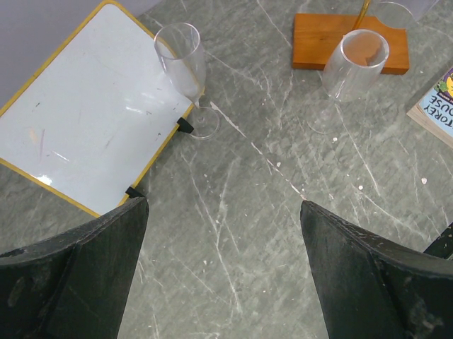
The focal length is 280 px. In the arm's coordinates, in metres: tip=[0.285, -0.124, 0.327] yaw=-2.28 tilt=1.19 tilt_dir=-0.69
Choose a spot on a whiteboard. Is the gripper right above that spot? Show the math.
Whiteboard: at (88, 125)
Going straight down, the gripper lands at: (239, 244)
Offset right in the image ≈ -0.229 m
Offset up in the image ≈ 0.171 m
Image right, in the arm's axes = (cos(yaw), sin(yaw)) = (cos(-2.28), sin(-2.28)) = (-0.651, -0.759)
Image up, in the arm's axes = (-sin(yaw), cos(yaw)) = (0.759, -0.651)
Move = offset right · image right + offset up · image up = -0.229 · (-0.651, -0.759) + 0.171 · (0.759, -0.651) = (0.279, 0.062) m
Goal = tip + move = (0.285, -0.124) + (0.279, 0.062) = (0.564, -0.062) m
Distance to move = √(0.279² + 0.062²) = 0.286 m
Lined up (within 0.02 m)? 0.286 ≥ 0.02, so no
